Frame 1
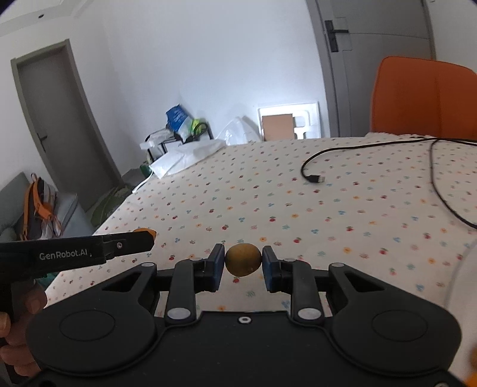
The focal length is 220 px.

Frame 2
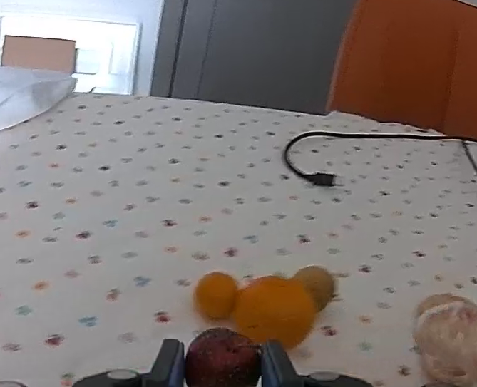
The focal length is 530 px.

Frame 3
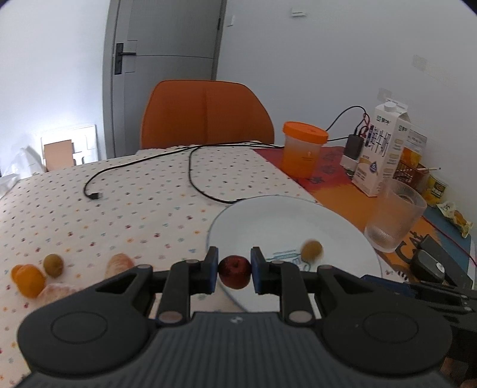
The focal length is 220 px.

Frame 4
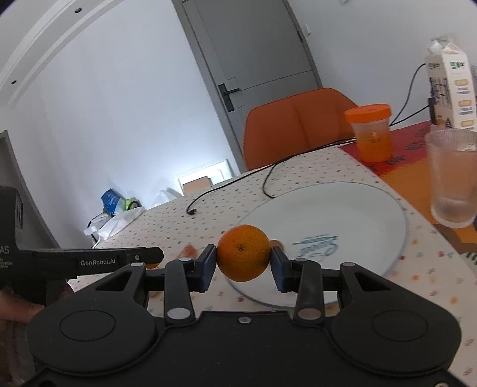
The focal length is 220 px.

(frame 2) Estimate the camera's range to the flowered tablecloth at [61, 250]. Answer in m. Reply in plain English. Roughly 0.29 metres.
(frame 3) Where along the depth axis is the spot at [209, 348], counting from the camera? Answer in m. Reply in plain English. Looks like 0.05 metres.
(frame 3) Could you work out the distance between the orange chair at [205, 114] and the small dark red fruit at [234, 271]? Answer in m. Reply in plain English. About 0.72 metres apart.
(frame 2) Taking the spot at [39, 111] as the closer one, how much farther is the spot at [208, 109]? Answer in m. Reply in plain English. The gap is 0.11 metres.
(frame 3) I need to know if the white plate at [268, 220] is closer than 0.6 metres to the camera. yep
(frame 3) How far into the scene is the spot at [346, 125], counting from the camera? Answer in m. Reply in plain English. Approximately 0.82 metres.
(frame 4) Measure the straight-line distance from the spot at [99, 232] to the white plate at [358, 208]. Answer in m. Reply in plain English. It's about 0.64 metres.
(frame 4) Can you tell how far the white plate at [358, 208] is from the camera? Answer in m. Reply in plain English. It's roughly 0.26 metres from the lens.
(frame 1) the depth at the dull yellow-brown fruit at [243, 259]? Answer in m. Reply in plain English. The camera is 0.12 metres from the dull yellow-brown fruit at [243, 259].
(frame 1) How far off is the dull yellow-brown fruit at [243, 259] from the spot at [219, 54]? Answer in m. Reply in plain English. Looks like 1.76 metres.
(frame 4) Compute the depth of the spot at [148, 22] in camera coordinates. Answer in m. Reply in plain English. The spot at [148, 22] sits about 1.34 metres away.
